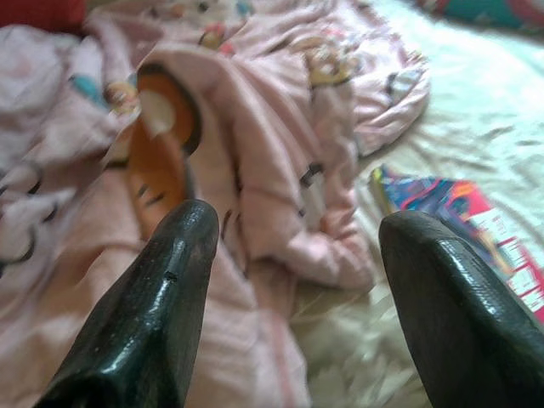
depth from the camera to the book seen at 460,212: 0.389m
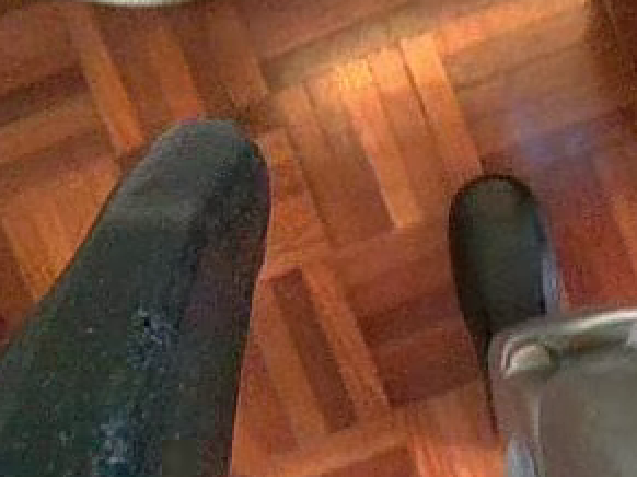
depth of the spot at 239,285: 0.090m
